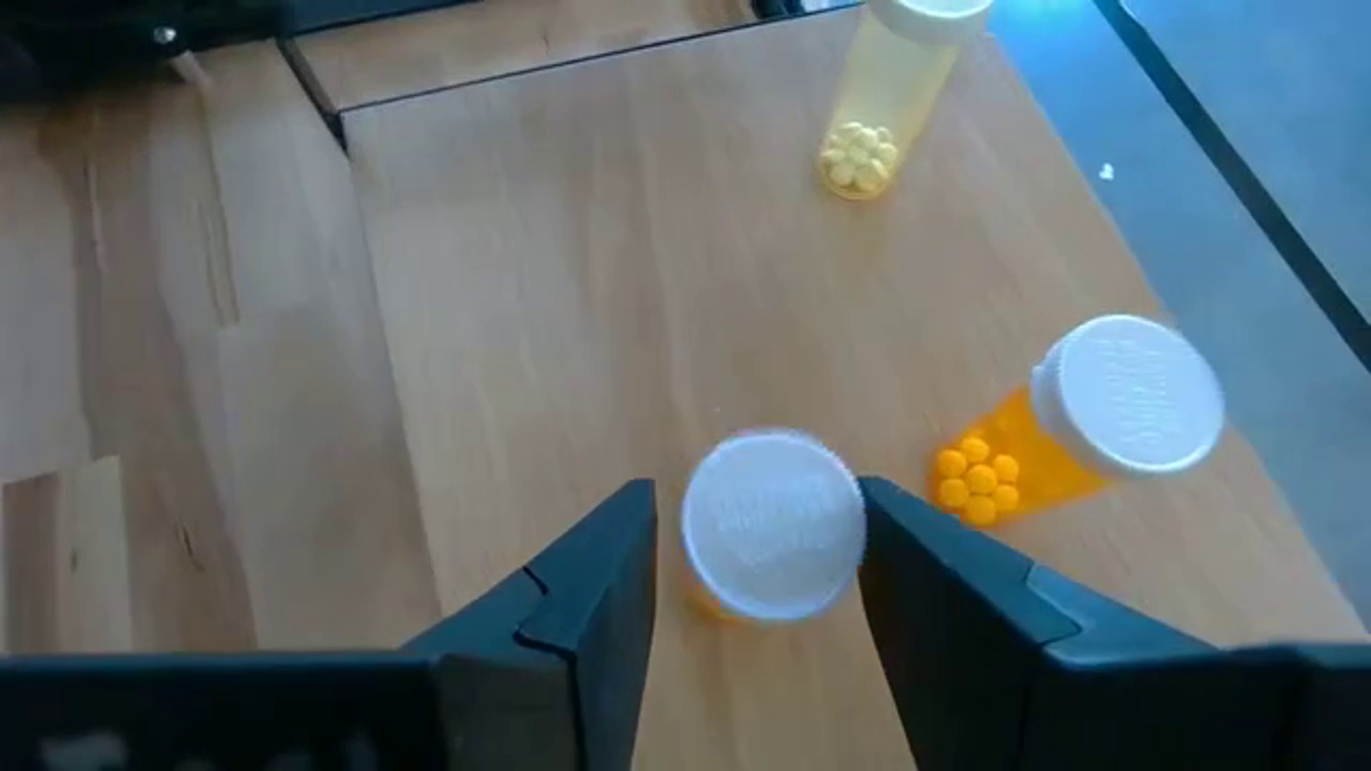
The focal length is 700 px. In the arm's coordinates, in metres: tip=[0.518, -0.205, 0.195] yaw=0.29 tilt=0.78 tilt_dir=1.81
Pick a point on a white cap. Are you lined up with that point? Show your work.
White cap: at (774, 525)
Spot straight below the gripper: (765, 503)
Gap right in the image ≈ -0.001 m
Gap up in the image ≈ -0.006 m
Image right, in the arm's axes = (cos(yaw), sin(yaw)) = (cos(0.29), sin(0.29)) = (0.958, 0.286)
Image up, in the arm's axes = (-sin(yaw), cos(yaw)) = (-0.286, 0.958)
Move = gap right * image right + gap up * image up = -0.001 * (0.958, 0.286) + (-0.006) * (-0.286, 0.958) = (0.001, -0.006) m
New position = tip + move = (0.518, -0.205) + (0.001, -0.006) = (0.519, -0.211) m
Length of the move = sqrt(0.001^2 + (-0.006)^2) = 0.006 m
Lined up (within 0.02 m)? 0.006 < 0.02, so yes
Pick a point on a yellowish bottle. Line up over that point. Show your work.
Yellowish bottle: at (883, 86)
Spot straight below the gripper: (765, 503)
Gap right in the image ≈ 0.031 m
Gap up in the image ≈ 0.098 m
Image right, in the arm's axes = (cos(yaw), sin(yaw)) = (cos(0.29), sin(0.29)) = (0.958, 0.286)
Image up, in the arm's axes = (-sin(yaw), cos(yaw)) = (-0.286, 0.958)
Move = gap right * image right + gap up * image up = 0.031 * (0.958, 0.286) + 0.098 * (-0.286, 0.958) = (0.002, 0.103) m
New position = tip + move = (0.518, -0.205) + (0.002, 0.103) = (0.520, -0.102) m
Length of the move = sqrt(0.002^2 + 0.103^2) = 0.103 m
Already lined up (within 0.02 m)? 0.103 >= 0.02, so no
